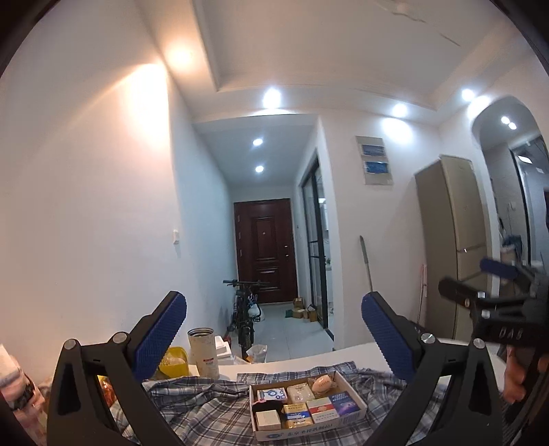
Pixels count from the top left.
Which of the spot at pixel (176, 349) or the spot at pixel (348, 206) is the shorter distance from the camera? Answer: The spot at pixel (176, 349), by the look of it.
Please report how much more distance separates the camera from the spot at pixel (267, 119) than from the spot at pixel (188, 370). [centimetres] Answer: Depth difference is 140 cm.
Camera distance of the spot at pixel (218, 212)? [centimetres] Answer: Somewhere near 298 cm.
